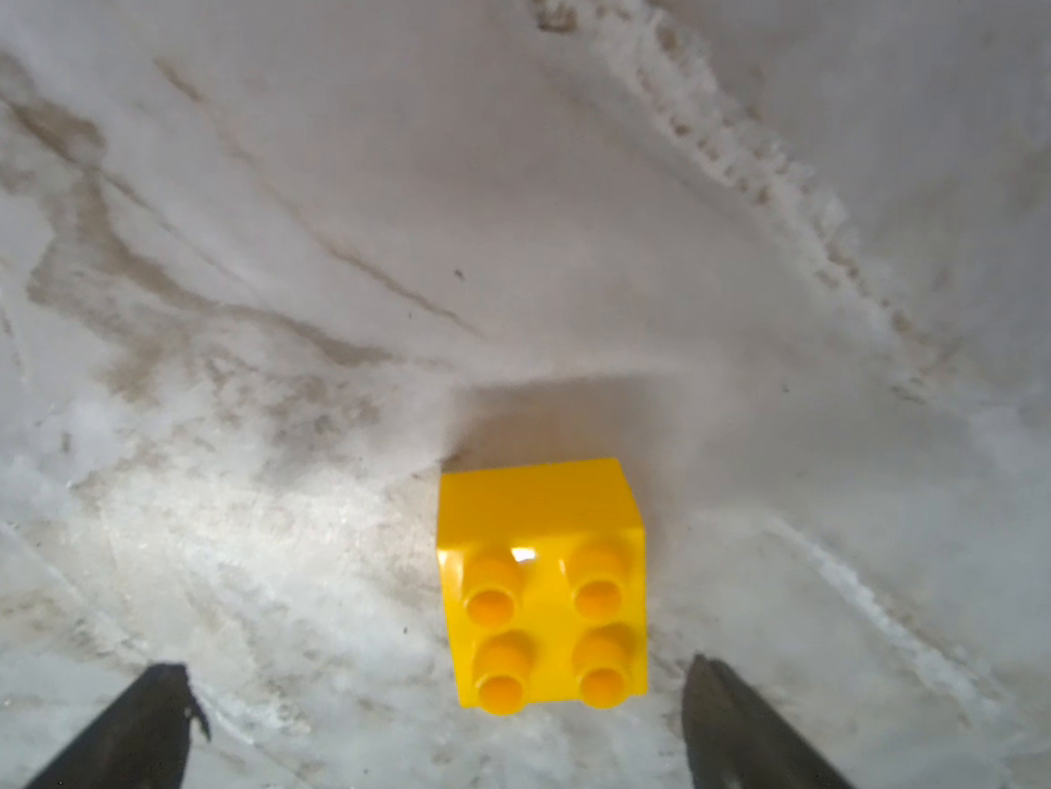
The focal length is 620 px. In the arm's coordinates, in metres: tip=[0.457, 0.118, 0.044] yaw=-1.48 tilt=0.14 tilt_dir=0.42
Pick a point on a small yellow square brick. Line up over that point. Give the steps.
Small yellow square brick: at (541, 586)
Where the gripper would land: (447, 656)
Gap right in the image ≈ 0.014 m
Gap up in the image ≈ 0.014 m
Image right, in the arm's axes = (cos(yaw), sin(yaw)) = (cos(-1.48), sin(-1.48)) = (0.091, -0.996)
Image up, in the arm's axes = (-sin(yaw), cos(yaw)) = (0.996, 0.091)
Move = gap right × image right + gap up × image up = 0.014 × (0.091, -0.996) + 0.014 × (0.996, 0.091) = (0.015, -0.013) m
Goal = tip + move = (0.457, 0.118) + (0.015, -0.013) = (0.472, 0.105) m
Length of the move = √(0.015² + (-0.013)²) = 0.01985 m
Lined up already (within 0.02 m)? 0.01985 < 0.02, so yes
